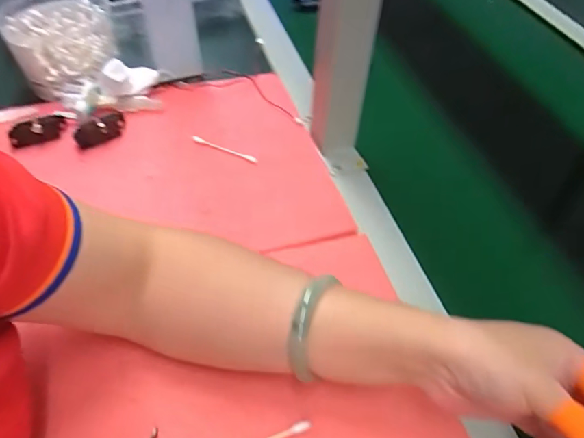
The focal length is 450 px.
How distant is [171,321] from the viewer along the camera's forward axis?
283mm

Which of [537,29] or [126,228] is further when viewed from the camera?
[537,29]

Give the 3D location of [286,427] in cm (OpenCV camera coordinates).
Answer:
(-0.4, 13.5, 28.6)

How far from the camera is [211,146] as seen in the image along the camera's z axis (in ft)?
1.53

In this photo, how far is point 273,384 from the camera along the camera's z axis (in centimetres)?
30.5

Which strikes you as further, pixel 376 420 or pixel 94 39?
pixel 94 39

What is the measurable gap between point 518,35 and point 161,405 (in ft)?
2.52

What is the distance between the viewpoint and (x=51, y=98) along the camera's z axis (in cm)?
52.1

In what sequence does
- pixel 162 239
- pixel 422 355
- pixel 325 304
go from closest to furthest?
1. pixel 422 355
2. pixel 325 304
3. pixel 162 239

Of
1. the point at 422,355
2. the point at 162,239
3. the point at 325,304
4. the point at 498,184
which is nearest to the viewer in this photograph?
the point at 422,355

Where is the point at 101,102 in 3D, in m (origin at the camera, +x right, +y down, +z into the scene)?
(-0.205, -0.125, 0.500)

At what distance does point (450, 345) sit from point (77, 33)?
0.52m

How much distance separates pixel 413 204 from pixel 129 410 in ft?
1.98

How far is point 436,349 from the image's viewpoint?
0.806 ft

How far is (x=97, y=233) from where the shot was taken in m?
0.29

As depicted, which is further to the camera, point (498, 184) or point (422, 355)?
point (498, 184)

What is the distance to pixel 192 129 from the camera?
0.48m

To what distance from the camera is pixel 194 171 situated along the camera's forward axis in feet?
1.49

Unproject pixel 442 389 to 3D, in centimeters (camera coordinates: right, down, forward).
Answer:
(8.6, 9.7, 25.1)

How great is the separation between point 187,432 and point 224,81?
1.278 ft

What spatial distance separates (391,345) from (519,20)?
698 mm

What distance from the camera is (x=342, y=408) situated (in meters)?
0.29

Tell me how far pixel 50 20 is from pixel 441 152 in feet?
1.84
